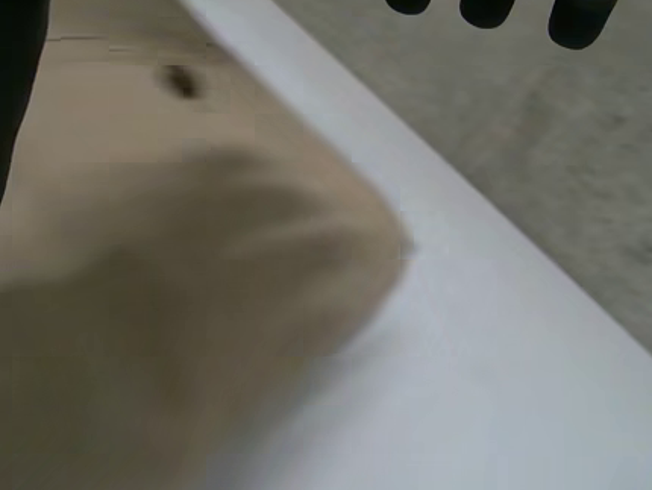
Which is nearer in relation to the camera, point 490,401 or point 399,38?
point 490,401

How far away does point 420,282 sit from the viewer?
16.01 inches

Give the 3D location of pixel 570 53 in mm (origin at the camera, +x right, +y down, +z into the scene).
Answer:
(257, -201, 633)

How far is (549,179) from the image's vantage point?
2.170ft

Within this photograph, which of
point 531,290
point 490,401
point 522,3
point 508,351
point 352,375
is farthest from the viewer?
point 522,3

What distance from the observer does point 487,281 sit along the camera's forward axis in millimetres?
491

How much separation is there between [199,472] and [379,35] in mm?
650

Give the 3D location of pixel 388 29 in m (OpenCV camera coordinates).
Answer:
(0.078, -0.267, 0.737)

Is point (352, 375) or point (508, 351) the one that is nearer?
point (352, 375)

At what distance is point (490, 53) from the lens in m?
0.677

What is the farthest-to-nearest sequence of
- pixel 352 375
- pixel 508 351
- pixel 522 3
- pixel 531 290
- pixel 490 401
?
1. pixel 522 3
2. pixel 531 290
3. pixel 508 351
4. pixel 490 401
5. pixel 352 375

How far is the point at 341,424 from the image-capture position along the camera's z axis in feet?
0.842

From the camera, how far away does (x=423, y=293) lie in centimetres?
39.8

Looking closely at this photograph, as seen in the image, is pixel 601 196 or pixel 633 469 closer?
pixel 633 469

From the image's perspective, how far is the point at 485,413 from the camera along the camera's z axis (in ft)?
1.094

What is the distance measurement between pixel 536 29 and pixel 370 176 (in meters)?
0.292

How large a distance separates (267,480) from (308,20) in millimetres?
697

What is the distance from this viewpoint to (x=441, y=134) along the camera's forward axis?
71.8cm

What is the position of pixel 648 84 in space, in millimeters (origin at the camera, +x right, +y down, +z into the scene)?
(320, -160, 601)

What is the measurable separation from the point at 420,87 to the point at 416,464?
21.51 inches

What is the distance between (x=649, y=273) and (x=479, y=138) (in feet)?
0.746

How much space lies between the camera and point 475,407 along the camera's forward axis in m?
0.331

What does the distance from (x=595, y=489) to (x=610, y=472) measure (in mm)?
33
